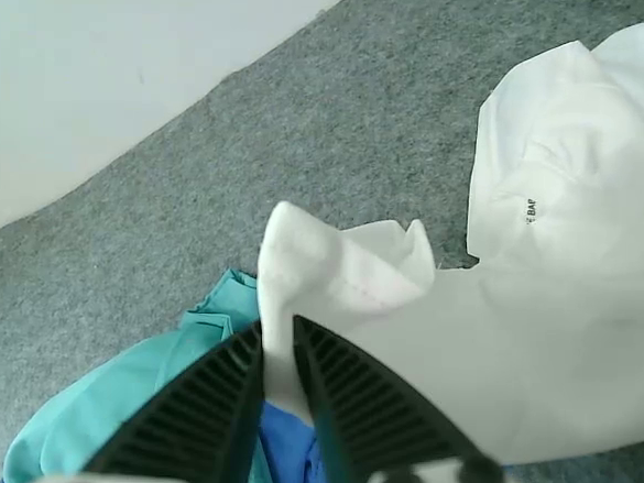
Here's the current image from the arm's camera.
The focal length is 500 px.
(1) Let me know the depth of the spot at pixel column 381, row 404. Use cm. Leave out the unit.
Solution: 9.6
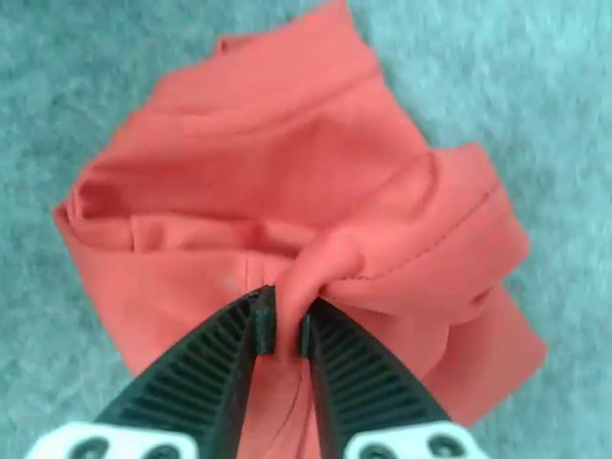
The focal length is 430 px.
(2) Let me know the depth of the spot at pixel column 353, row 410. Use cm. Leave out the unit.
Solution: 8.5
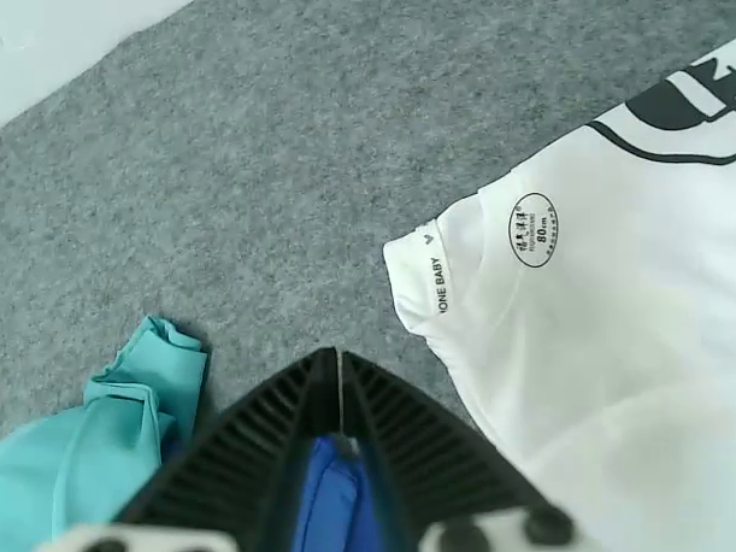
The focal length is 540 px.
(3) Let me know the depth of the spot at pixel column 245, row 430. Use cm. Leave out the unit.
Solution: 10.2
